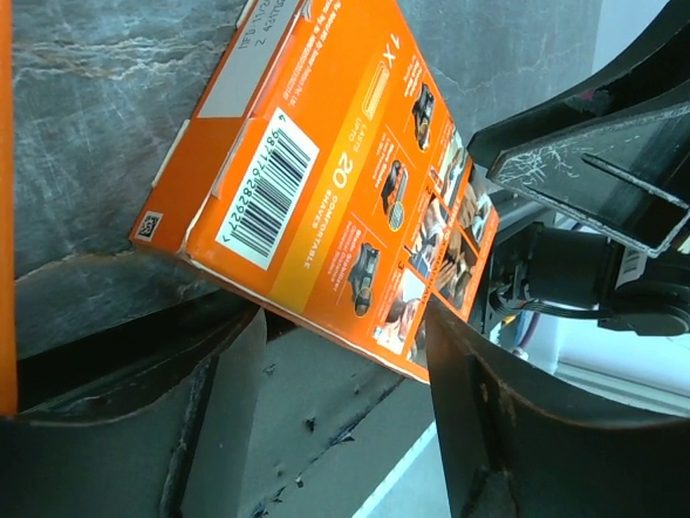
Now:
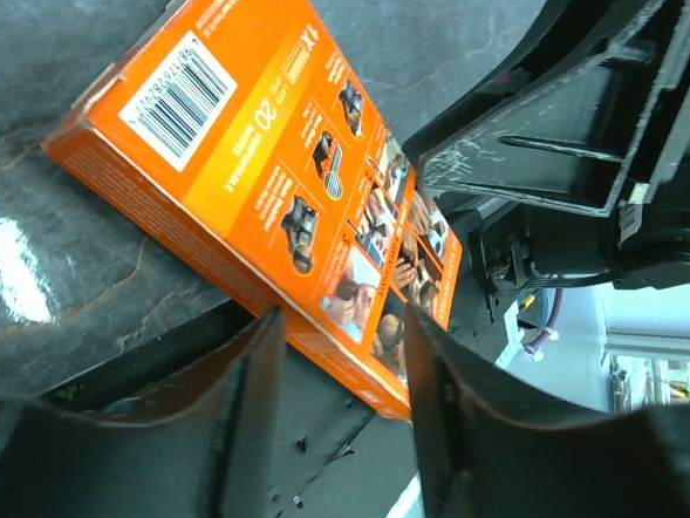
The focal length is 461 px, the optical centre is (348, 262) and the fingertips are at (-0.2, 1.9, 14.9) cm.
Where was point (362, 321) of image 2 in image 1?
[404, 333]
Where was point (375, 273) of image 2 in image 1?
[421, 285]
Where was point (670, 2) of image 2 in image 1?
out of view
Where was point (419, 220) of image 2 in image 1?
[467, 213]
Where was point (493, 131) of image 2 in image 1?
[579, 146]
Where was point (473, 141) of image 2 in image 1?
[557, 150]
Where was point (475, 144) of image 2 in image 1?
[557, 154]
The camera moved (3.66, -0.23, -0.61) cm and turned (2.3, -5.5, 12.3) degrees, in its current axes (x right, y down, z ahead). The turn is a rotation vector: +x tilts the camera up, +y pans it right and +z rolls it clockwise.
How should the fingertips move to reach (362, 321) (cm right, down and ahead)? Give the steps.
In image 1: (404, 333)
Lens distortion: small
Corrected for the turn = (404, 333) rotated by (-2.3, 5.5, -12.3) degrees = (466, 335)
Shift in x = 466 - 362 = 104 px
Pixels from centre = 466 - 348 = 118 px
Depth = (focal length * move right - pixels from centre * move ahead) / shift = (461 * 3.66 - 118 * (-0.61)) / 104 = (1687.26 - (-71.98)) / 104 = 1759.24 / 104 = 16.9 cm
Right of the camera = (x - centre x) * depth / focal length = (362 - 348) * 16.9 / 461 = 0.5 cm
Down from the camera = (y - centre y) * depth / focal length = (321 - 262) * 16.9 / 461 = 2.2 cm
Offset = (right, down, depth) - fingertips = (0.5, 2.2, 16.9) - (-0.2, 1.9, 14.9) = (0.7, 0.3, 2.0) cm
Is that point where the fingertips would close? maybe
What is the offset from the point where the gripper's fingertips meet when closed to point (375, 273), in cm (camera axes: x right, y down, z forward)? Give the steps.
In image 1: (421, 285)
Lens distortion: small
Corrected for the turn = (421, 285) rotated by (-2.3, 5.5, -12.3) degrees = (472, 283)
Shift in x = 472 - 375 = 97 px
Pixels from centre = 472 - 348 = 124 px
Depth = (focal length * move right - pixels from centre * move ahead) / shift = (461 * 3.66 - 124 * (-0.61)) / 97 = (1687.26 - (-75.64)) / 97 = 1762.9 / 97 = 18.2 cm
Right of the camera = (x - centre x) * depth / focal length = (375 - 348) * 18.2 / 461 = 1.1 cm
Down from the camera = (y - centre y) * depth / focal length = (273 - 262) * 18.2 / 461 = 0.4 cm
Offset = (right, down, depth) - fingertips = (1.1, 0.4, 18.2) - (-0.2, 1.9, 14.9) = (1.3, -1.5, 3.3) cm
Is that point where the fingertips would close? no
